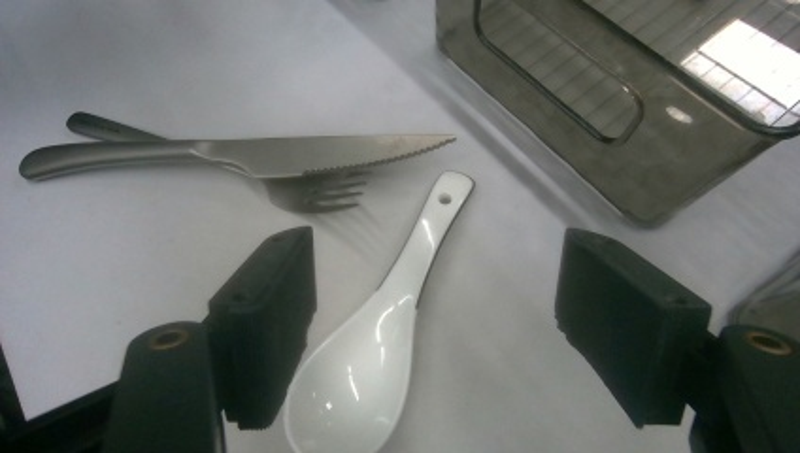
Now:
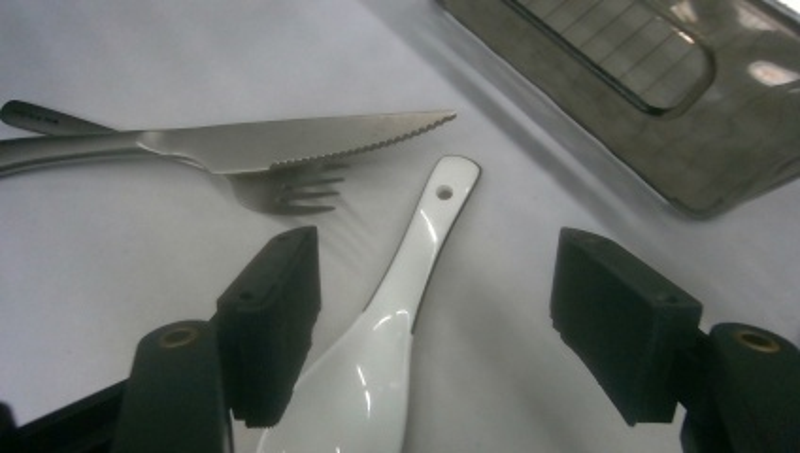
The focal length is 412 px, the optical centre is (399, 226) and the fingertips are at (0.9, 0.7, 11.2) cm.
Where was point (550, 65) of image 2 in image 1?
[530, 104]
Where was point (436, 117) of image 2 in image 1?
[440, 139]
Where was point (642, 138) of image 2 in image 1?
[601, 163]
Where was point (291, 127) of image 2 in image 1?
[321, 142]
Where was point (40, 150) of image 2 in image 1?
[102, 153]
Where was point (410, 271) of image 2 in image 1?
[414, 262]
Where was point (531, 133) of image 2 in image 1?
[515, 156]
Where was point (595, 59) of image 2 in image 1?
[565, 101]
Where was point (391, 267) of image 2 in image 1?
[399, 258]
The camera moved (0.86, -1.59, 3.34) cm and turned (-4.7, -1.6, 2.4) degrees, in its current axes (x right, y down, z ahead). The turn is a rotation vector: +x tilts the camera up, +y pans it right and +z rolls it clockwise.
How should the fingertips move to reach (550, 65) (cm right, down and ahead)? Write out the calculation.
Match in image 1: (530, 104)
Lens distortion: small
With the camera's turn undone = (530, 104) rotated by (4.7, 1.6, -2.4) degrees = (541, 59)
Parallax in x = 541 - 550 = -9 px, too small to triangulate
Depth ≈ 14.8 cm
Right of the camera = (x - centre x) * depth / focal length = (550 - 399) * 14.8 / 412 = 5.4 cm
Down from the camera = (y - centre y) * depth / focal length = (65 - 226) * 14.8 / 412 = -5.8 cm
From the fingertips = (right, down, depth) - fingertips = (5.4, -5.8, 14.8) - (0.9, 0.7, 11.2) = (4.5, -6.5, 3.6) cm
Would closing now pinch that exact spot? no
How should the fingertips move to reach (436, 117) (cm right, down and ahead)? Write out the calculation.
Match in image 1: (440, 139)
Lens distortion: small, but there's too little parallax to triangulate reliably
Depth ≈ 14.7 cm
Right of the camera = (x - centre x) * depth / focal length = (436 - 399) * 14.7 / 412 = 1.3 cm
Down from the camera = (y - centre y) * depth / focal length = (117 - 226) * 14.7 / 412 = -3.9 cm
From the fingertips = (right, down, depth) - fingertips = (1.3, -3.9, 14.7) - (0.9, 0.7, 11.2) = (0.4, -4.6, 3.5) cm
Would closing now pinch that exact spot? no
